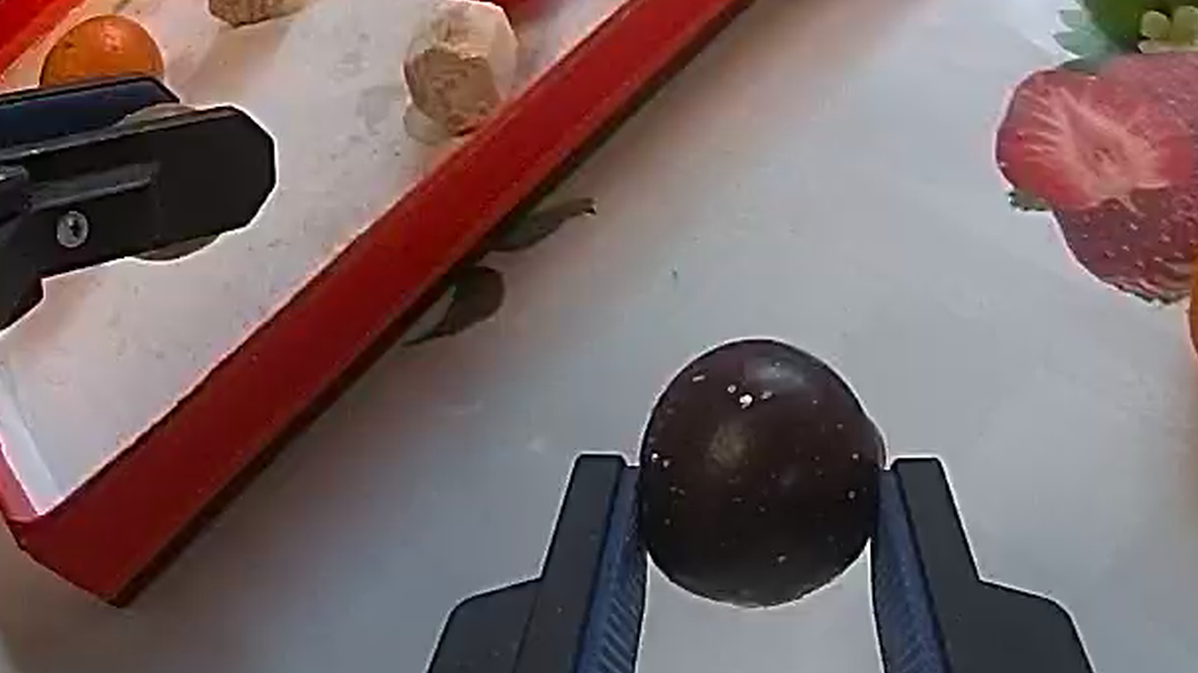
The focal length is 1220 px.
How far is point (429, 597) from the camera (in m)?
0.20
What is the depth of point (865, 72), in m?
0.26
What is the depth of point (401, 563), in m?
0.20
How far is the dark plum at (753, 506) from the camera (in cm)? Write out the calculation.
Physical size: about 2.7 cm
Edge pixels: (736, 604), (783, 344)
Size in pixels = sqrt((783 - 736)^2 + (604 - 344)^2) = 264 px
Distance from the camera = focal length * physical size / size in pixels = 1220 * 2.7 / 264 = 12.5 cm
